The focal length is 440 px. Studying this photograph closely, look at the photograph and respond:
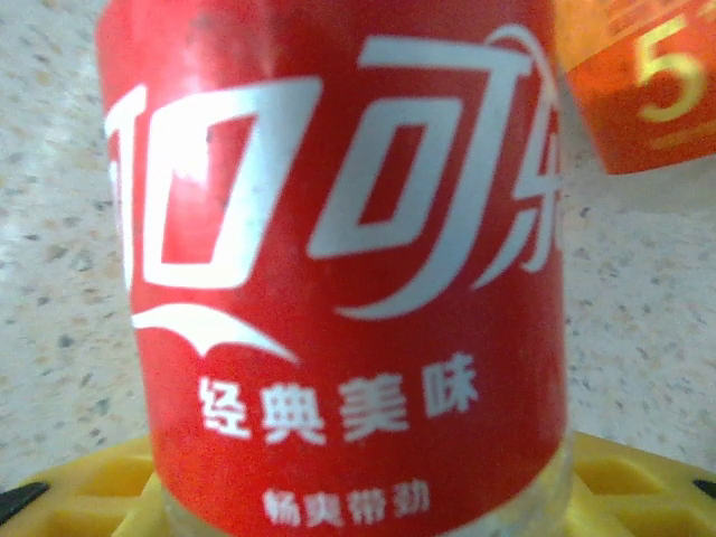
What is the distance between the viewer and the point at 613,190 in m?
0.122

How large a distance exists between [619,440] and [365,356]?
128 mm

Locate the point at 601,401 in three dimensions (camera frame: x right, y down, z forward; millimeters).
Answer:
(73, 39, 132)

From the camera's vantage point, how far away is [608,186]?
122 mm

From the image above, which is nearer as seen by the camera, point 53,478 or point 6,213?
point 53,478

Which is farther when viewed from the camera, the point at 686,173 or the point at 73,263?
the point at 686,173

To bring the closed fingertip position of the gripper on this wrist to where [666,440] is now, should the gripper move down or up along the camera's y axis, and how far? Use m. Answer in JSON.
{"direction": "down", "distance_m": 0.019}

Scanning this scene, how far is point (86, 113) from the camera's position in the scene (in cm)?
9.5

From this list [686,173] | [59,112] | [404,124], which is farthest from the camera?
[686,173]

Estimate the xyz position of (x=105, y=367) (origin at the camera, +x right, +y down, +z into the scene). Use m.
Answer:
(-0.060, 0.022, 0.103)

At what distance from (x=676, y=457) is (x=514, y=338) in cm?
13.3

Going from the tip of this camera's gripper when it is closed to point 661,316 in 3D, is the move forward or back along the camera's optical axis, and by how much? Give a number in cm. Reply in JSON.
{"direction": "forward", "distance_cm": 3.8}

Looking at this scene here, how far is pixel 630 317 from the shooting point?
129 millimetres

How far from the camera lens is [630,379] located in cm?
13.3

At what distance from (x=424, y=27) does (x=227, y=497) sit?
0.185 ft

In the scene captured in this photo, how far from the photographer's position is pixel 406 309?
47 mm

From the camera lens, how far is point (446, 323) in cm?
4.8

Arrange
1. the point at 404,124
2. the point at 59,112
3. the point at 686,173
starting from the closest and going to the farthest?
the point at 404,124 → the point at 59,112 → the point at 686,173

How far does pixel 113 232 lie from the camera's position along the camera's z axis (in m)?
0.099

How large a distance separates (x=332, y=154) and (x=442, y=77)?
0.014 m

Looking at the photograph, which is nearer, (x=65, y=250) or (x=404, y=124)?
(x=404, y=124)

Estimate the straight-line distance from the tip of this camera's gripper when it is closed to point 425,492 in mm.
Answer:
46

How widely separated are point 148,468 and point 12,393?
55 millimetres

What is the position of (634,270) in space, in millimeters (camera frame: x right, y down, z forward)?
(81, -1, 127)

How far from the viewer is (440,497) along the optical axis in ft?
0.162

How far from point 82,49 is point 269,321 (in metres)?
0.086

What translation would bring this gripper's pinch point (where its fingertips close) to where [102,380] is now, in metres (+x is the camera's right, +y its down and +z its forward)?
(-0.062, -0.009, 0.010)
